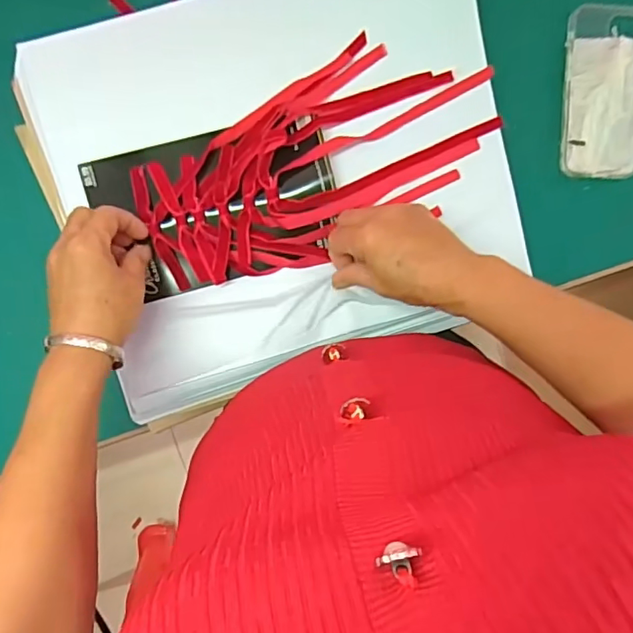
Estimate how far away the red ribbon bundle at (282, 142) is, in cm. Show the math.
Edges: (149, 236), (493, 70)
True size ≈ 32.1 cm
Size in pixels = sqrt((493 - 149)^2 + (236 - 70)^2) = 382 px
Focal length ≈ 540 px
Distance = focal length * true size / size in pixels = 540 * 32.1 / 382 = 45.4 cm
